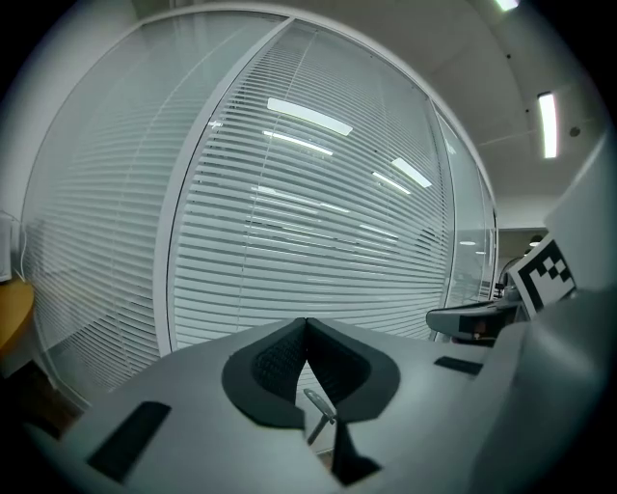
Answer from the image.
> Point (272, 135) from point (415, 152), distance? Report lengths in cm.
approx. 60.6 cm
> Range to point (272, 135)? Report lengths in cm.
approx. 30.1 cm
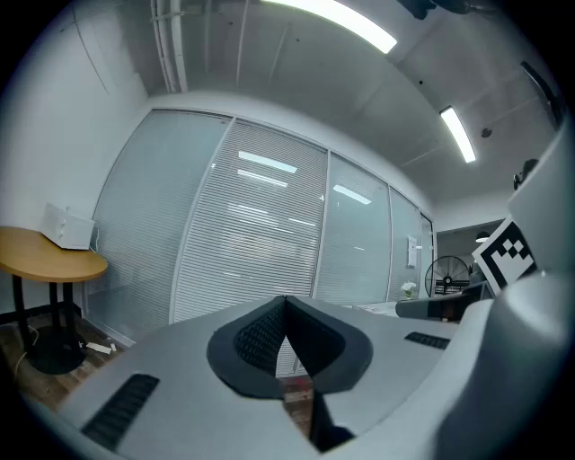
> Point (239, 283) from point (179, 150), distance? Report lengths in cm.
approx. 113.5 cm
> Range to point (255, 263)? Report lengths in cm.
approx. 88.3 cm
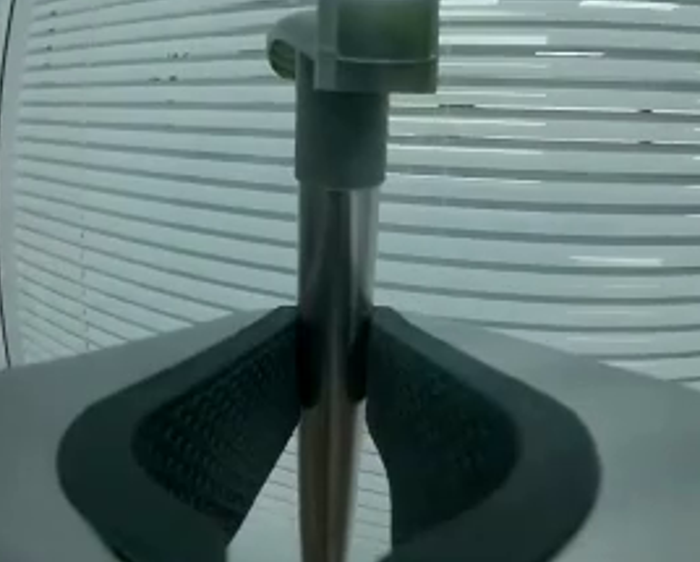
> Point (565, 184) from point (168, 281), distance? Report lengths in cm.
approx. 32.6 cm
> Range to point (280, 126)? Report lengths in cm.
approx. 27.4 cm
